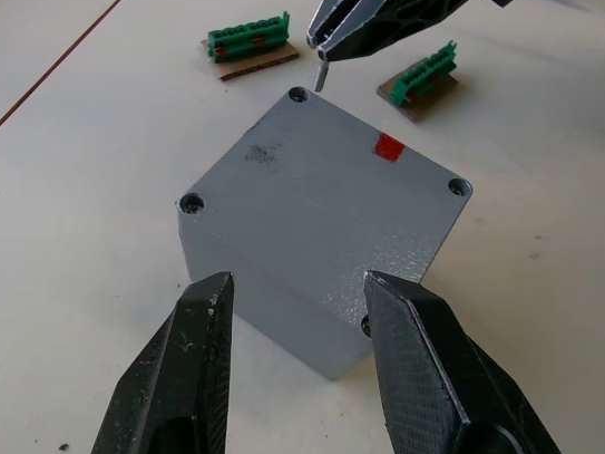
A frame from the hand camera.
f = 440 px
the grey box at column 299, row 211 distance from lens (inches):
5
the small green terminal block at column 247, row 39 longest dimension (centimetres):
4
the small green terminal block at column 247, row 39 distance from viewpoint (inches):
9
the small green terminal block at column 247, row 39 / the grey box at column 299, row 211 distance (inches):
5
